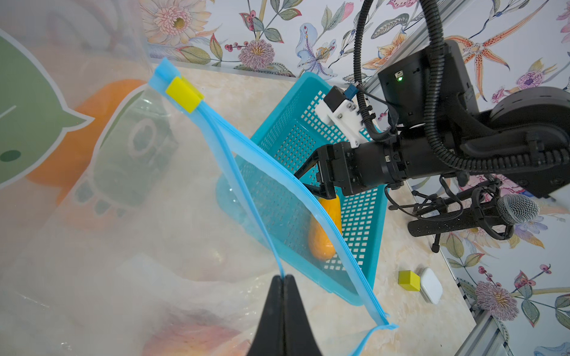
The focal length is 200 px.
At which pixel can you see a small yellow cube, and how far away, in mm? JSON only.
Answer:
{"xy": [409, 281], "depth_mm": 446}

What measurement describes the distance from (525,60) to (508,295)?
21.32 inches

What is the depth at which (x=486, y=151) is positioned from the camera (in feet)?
0.55

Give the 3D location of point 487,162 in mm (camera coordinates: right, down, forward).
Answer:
(168, -12, 168)

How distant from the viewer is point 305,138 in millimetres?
489

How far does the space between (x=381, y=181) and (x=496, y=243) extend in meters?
0.56

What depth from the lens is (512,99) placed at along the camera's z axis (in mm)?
182

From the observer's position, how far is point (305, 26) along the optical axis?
47.2 cm

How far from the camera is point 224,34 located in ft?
1.40

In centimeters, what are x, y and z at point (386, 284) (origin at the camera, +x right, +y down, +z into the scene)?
(21.9, 21.7, 44.7)

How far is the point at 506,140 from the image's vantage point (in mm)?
161

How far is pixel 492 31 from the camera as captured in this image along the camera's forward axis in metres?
0.49

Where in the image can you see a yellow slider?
(184, 94)

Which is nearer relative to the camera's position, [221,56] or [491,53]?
[221,56]

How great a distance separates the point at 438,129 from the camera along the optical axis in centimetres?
19.8

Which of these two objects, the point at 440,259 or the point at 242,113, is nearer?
the point at 242,113

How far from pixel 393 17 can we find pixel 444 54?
492 millimetres

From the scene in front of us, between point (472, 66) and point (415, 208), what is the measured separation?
382 mm

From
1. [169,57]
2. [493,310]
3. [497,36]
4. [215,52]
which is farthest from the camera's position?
[493,310]
